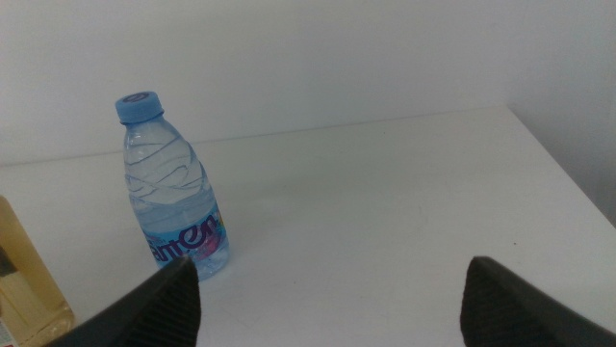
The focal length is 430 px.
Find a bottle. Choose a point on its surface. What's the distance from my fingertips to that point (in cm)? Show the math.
Where the fingertips would meet: pixel (328, 293), depth ≈ 11.9 cm
Bottle: pixel (174, 203), depth ≈ 34.4 cm
Forward = object depth - fingertip depth = 34.4 - 11.9 = 22.5 cm
Right of the fingertips ≈ -10.8 cm
Down from the fingertips ≈ -1.0 cm
Straight-line distance = √(forward² + right² + down²) = √(22.5² + (-10.8)² + (-1.0)²) = 25.0 cm
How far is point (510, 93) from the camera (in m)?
0.601
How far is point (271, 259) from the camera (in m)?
0.394
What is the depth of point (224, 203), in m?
0.496
